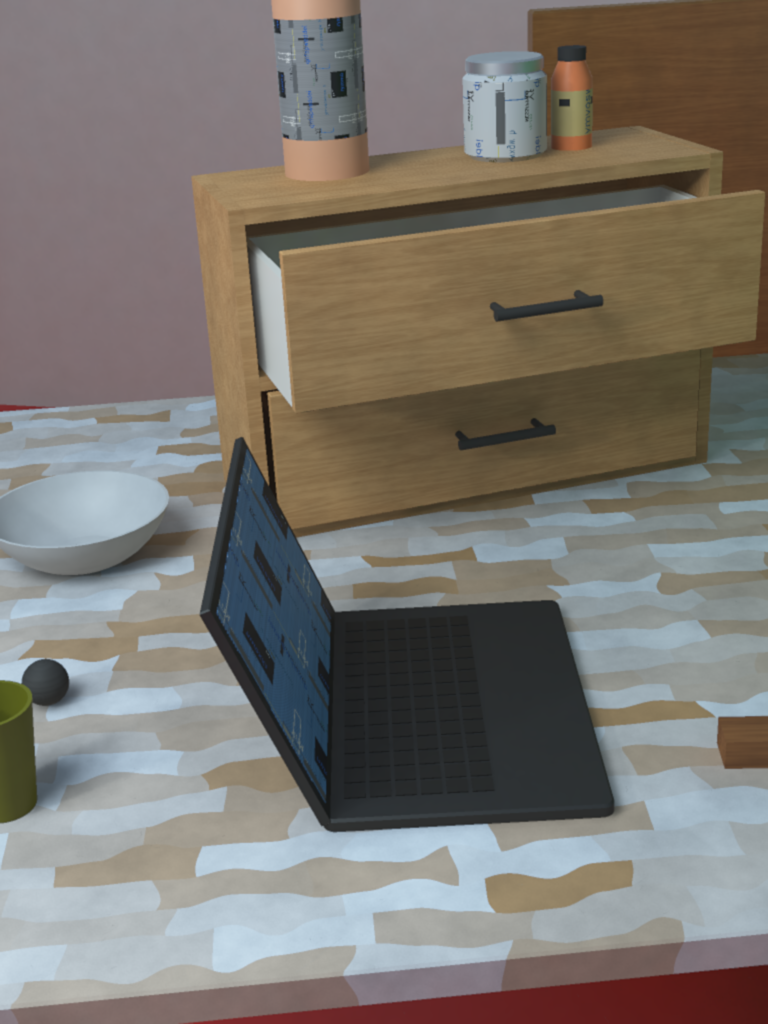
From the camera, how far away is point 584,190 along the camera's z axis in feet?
5.256

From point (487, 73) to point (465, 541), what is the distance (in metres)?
0.477

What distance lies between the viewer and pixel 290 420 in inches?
54.57

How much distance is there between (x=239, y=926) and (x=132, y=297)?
11.706 ft

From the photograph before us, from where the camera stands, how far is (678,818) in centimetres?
99.9

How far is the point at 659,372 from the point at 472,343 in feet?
0.966

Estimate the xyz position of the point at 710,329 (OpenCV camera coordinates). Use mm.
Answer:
(324, -181, 1372)

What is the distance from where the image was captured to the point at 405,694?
1143 millimetres

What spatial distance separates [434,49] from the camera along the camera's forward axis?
12.256 ft

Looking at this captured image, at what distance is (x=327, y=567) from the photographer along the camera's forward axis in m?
1.388

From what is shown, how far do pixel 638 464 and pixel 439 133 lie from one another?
8.208 ft

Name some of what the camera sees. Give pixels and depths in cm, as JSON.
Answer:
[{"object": "ball", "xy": [46, 681], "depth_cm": 115.7}, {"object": "laptop", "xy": [398, 688], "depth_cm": 115.2}]

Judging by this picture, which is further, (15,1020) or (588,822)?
(588,822)

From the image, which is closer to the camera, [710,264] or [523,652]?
[523,652]

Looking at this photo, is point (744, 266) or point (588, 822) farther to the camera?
point (744, 266)

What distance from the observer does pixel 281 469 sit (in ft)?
4.607

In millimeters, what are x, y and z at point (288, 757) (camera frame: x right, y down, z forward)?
(-67, 173, 974)

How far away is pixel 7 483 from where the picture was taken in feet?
5.335
